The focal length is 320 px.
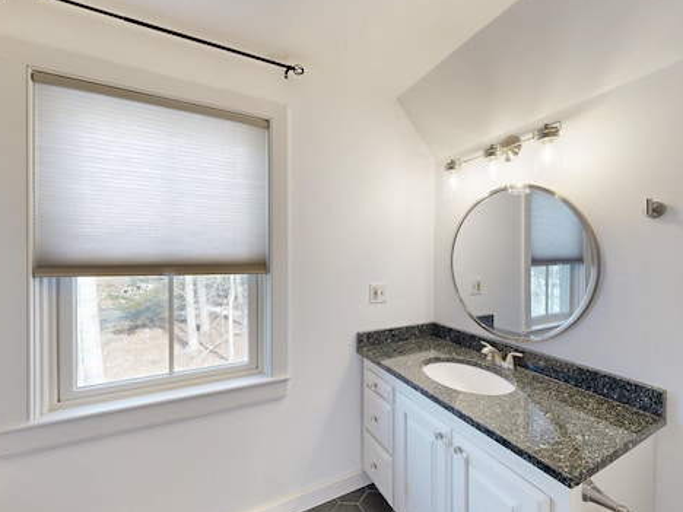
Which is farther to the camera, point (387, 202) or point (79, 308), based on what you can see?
point (387, 202)

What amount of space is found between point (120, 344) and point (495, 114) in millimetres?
2083

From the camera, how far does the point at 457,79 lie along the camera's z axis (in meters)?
1.59

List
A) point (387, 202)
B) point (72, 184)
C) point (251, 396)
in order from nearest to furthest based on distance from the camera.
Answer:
1. point (72, 184)
2. point (251, 396)
3. point (387, 202)

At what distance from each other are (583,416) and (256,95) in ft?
6.29

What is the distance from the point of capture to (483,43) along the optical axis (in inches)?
54.1

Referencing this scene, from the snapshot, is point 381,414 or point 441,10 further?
point 381,414

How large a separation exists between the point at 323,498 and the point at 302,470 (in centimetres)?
21

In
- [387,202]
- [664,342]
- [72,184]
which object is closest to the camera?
[664,342]

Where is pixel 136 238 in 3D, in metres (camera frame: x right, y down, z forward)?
(-0.84, -0.07, 1.39)

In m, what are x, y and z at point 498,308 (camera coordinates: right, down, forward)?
(0.85, 0.28, 1.67)

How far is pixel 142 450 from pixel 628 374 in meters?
2.00

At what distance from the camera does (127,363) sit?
1.50 metres

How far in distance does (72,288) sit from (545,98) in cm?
218

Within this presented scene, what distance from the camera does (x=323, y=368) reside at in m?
1.77

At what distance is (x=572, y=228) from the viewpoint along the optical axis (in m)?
1.33

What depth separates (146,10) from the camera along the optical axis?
135 cm

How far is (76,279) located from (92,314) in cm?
16

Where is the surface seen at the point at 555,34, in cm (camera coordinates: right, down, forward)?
(82, -85, 118)

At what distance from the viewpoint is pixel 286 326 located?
5.46ft

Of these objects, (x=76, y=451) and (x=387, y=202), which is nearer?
(x=76, y=451)

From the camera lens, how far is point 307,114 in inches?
67.1

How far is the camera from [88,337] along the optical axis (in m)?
1.45
